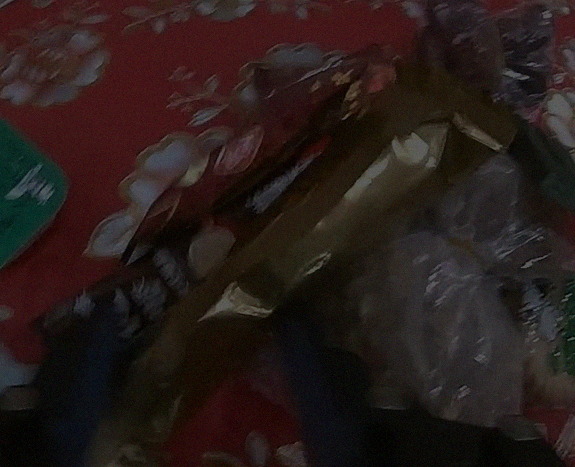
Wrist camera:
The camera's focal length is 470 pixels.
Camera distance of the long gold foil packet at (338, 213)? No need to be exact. 11 cm
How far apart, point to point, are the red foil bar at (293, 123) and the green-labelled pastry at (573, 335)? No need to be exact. 12 cm
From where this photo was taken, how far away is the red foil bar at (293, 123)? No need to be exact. 12 cm
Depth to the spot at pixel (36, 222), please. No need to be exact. 12 cm
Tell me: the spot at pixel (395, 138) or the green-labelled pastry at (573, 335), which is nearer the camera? the spot at pixel (395, 138)
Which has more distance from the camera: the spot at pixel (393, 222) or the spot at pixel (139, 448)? the spot at pixel (393, 222)
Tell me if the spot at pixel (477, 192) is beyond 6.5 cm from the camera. yes
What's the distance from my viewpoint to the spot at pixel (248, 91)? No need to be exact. 18 cm
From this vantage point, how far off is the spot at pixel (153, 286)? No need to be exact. 12 cm
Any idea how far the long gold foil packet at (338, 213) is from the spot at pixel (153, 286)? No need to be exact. 5 cm
